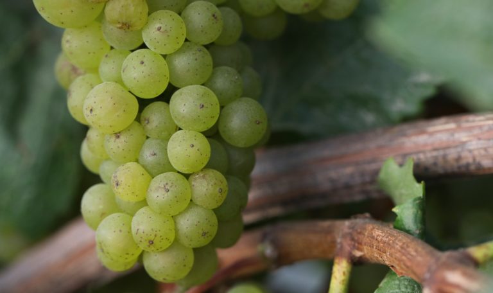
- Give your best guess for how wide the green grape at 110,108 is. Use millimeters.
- approximately 14 millimeters
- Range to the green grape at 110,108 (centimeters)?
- approximately 25.3 centimeters
